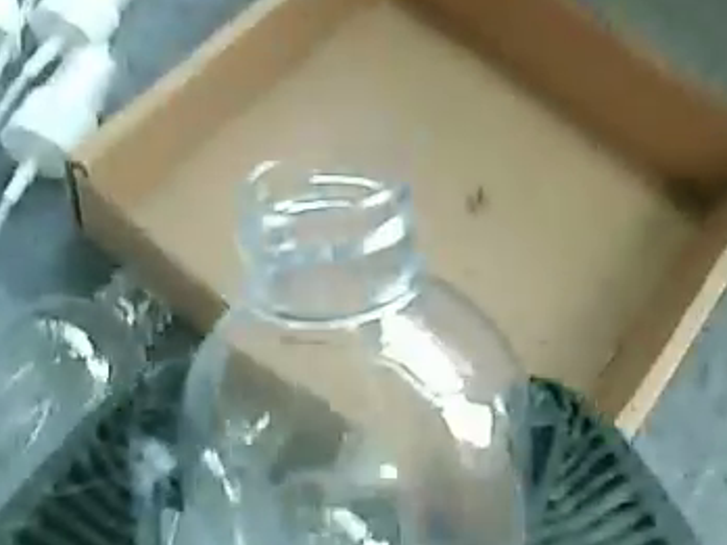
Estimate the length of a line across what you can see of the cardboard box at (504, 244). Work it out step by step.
Actual size ≈ 15.1 cm
Opposite edges: (211, 37), (675, 365)
Size in pixels = √((675 - 211)² + (365 - 37)²) = 568 px
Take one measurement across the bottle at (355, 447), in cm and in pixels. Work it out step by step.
Actual size ≈ 3.8 cm
Opposite edges: (185, 431), (522, 464)
Size in pixels = √((522 - 185)² + (464 - 431)²) = 339 px
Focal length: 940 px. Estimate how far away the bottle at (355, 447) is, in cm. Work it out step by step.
Depth = focal length · actual size / size in pixels = 940 · 3.8 / 339 = 10.5 cm
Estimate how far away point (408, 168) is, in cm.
30.0
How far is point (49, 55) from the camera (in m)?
0.282
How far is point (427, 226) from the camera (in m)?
0.291
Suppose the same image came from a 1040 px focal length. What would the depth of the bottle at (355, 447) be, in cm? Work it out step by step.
Depth = focal length · actual size / size in pixels = 1040 · 3.8 / 339 = 11.7 cm
